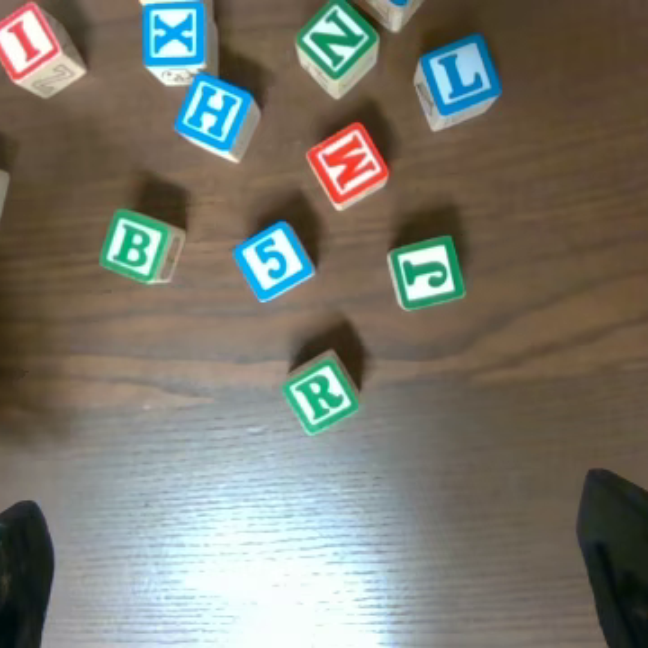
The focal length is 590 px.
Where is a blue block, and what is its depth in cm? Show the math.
Position in the image: (274, 261)
Edges: (245, 278), (301, 246)
Apparent size = √((301 − 245)² + (278 − 246)²) = 64 px
Physical size ≈ 3.2 cm
Distance = focal length × physical size ÷ apparent size = 590 × 3.2 ÷ 64 = 29.5 cm
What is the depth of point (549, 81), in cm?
29.5
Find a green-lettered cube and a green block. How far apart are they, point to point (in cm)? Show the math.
Green-lettered cube: at (143, 242), depth ≈ 29.1 cm
Green block: at (323, 396), depth ≈ 28.9 cm
Difference across the image ≈ 11.8 cm
Depth difference = 29.1 − 28.9 = 0.2 cm
Distance = √(difference across the image² + depth difference²) = √(11.8² + 0.2²) = 11.8 cm
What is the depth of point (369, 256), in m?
0.311
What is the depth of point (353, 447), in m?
0.321
